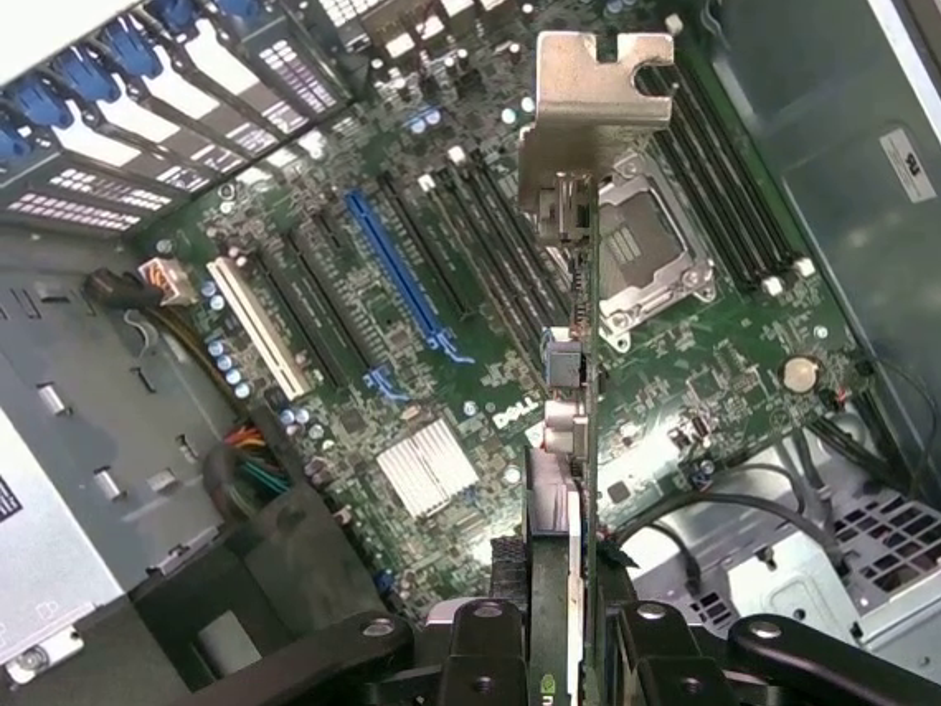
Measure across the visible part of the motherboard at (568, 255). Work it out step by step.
Actual span ≈ 30.8 cm
Edges: (271, 411), (758, 157)
Span in the image = sqrt((758 - 271)^2 + (411 - 157)^2) = 549 px
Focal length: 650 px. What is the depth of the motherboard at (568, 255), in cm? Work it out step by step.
Depth = focal length * actual span / span in the image = 650 * 30.8 / 549 = 36.5 cm
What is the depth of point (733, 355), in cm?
37.1
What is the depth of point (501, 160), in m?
0.36
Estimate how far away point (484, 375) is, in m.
0.37
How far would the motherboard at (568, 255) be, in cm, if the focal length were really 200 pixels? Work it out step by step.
Depth = focal length * actual span / span in the image = 200 * 30.8 / 549 = 11.2 cm
